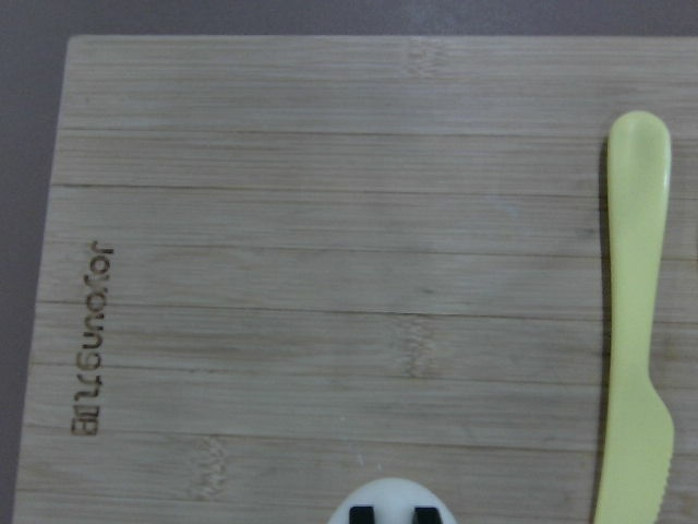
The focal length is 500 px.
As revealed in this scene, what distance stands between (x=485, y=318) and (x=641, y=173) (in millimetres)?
77

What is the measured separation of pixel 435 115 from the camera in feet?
0.64

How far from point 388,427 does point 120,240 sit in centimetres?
12.2

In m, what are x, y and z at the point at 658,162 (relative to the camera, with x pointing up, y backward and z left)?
(0.035, -0.182, -0.111)

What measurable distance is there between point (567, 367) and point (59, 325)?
18.7 centimetres

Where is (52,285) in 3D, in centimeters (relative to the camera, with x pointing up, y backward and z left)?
(-0.9, -19.1, 11.3)

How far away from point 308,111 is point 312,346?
90 millimetres

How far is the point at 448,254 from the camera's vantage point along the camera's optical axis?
0.19 m

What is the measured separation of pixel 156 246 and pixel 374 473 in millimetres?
115

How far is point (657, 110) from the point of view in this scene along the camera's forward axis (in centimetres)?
19.0

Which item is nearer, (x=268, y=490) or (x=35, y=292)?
(x=268, y=490)

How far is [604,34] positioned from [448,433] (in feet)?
0.56

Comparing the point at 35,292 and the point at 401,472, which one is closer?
the point at 401,472

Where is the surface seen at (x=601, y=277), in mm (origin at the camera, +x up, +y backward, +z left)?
(-6, -182, -91)

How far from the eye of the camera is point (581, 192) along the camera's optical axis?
0.19 metres

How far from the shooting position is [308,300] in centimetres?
18.6

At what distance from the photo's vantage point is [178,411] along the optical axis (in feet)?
0.60

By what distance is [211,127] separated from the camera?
0.645 feet

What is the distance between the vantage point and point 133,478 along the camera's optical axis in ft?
0.59

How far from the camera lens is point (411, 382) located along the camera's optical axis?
0.591ft
